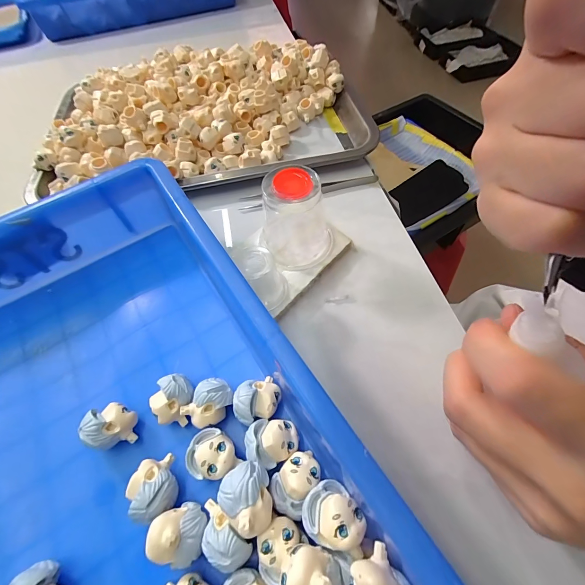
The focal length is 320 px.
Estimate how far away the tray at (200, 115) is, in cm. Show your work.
Endpoints: (37, 153), (376, 124)
Actual span ≈ 37.3 cm
Apparent span = sqrt((376 - 37)^2 + (153 - 124)^2) = 340 px
Distance = focal length * actual span / apparent span = 320 * 37.3 / 340 = 35.1 cm
